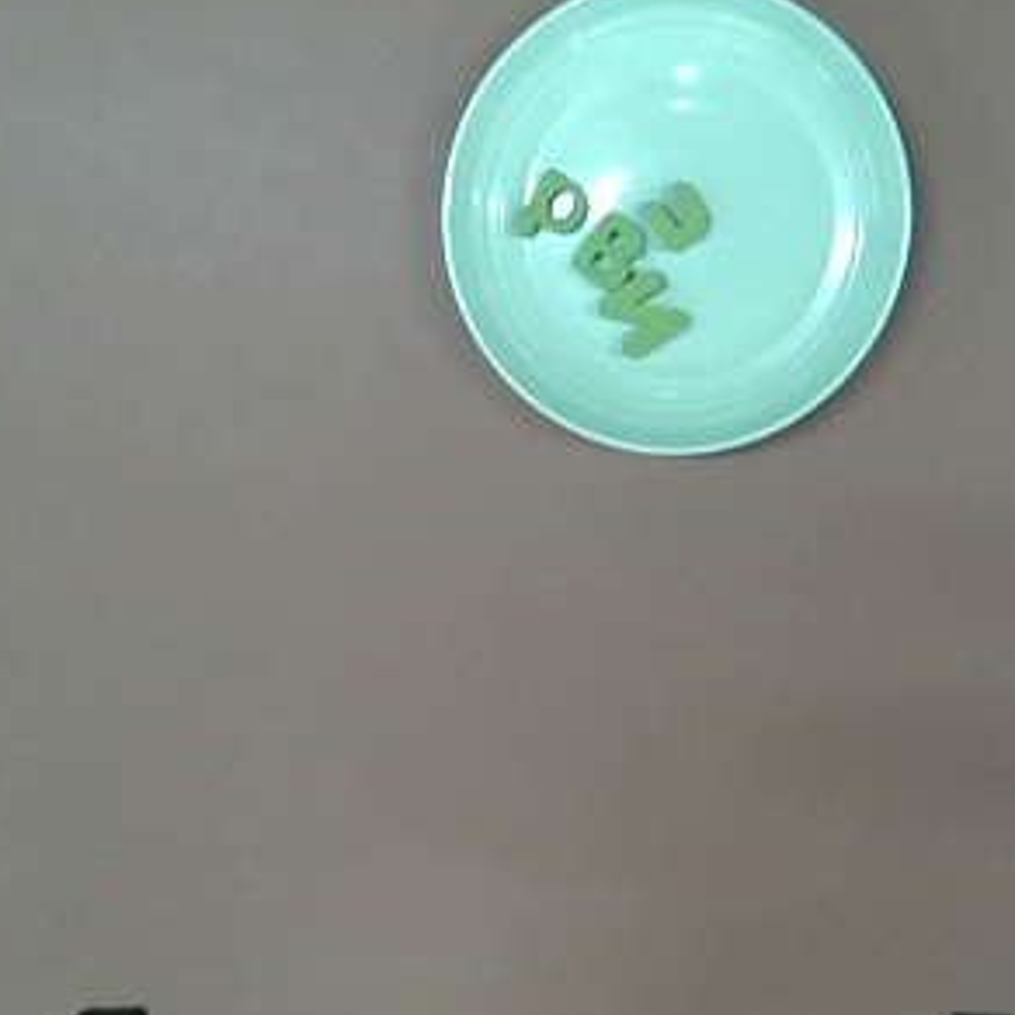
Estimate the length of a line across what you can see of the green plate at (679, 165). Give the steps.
Physical size: about 19.8 cm
Edge pixels: (446, 213), (908, 213)
Size in the image = 908 - 446 = 462 px
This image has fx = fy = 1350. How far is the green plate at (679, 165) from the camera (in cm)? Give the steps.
Depth = focal length * physical size / size in the image = 1350 * 19.8 / 462 = 57.9 cm
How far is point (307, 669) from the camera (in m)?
0.65
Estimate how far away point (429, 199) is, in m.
0.60
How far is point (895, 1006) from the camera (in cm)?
66.2
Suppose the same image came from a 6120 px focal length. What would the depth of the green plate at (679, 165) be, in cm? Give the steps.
Depth = focal length * physical size / size in the image = 6120 * 19.8 / 462 = 262.3 cm
